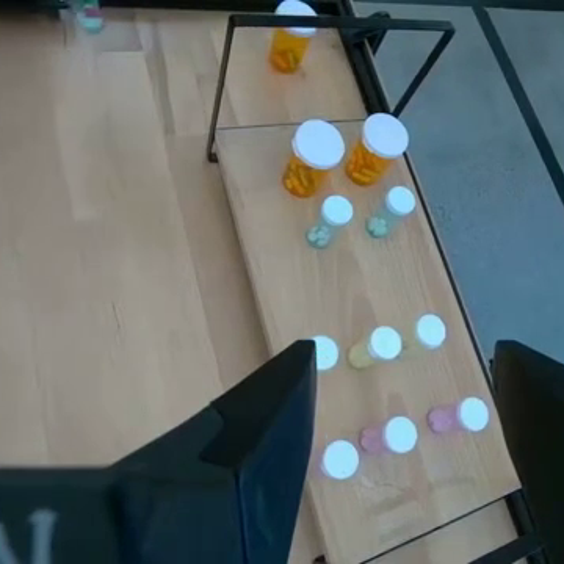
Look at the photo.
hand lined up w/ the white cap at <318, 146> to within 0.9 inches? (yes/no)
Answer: No.
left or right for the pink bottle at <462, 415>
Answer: Right.
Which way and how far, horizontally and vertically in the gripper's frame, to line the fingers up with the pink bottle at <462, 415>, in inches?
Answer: 3.2 inches right, 7.5 inches down.
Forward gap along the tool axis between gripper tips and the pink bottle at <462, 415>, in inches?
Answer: Approximately 9.5 inches.
